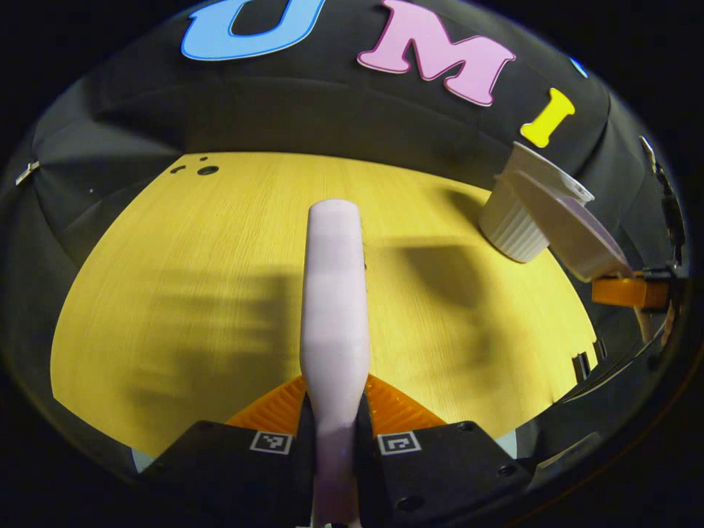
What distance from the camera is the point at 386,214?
473 millimetres

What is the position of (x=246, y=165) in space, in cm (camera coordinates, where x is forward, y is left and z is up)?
(51.3, 26.7, 29.2)

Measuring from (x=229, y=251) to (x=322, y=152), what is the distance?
1.535 ft

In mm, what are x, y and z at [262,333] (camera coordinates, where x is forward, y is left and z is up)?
(245, 102, -91)

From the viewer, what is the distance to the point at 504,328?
329 mm

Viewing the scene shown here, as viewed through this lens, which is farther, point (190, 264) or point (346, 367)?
point (190, 264)

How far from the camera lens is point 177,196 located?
0.381m

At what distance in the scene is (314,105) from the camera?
0.473 metres

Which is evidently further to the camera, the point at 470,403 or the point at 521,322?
the point at 521,322

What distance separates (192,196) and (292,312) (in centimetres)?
36.6

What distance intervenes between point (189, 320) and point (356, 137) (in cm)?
63.7

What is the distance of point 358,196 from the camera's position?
49.7 centimetres

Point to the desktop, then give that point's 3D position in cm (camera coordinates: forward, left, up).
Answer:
(197, 293), at (25.6, 20.0, -4.4)

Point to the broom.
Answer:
(335, 293)

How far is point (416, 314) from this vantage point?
1.031ft

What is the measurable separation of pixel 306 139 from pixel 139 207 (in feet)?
1.559

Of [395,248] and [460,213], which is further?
[460,213]

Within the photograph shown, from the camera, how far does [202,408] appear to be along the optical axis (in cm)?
16.3

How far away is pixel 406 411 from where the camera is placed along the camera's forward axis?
0.090 m
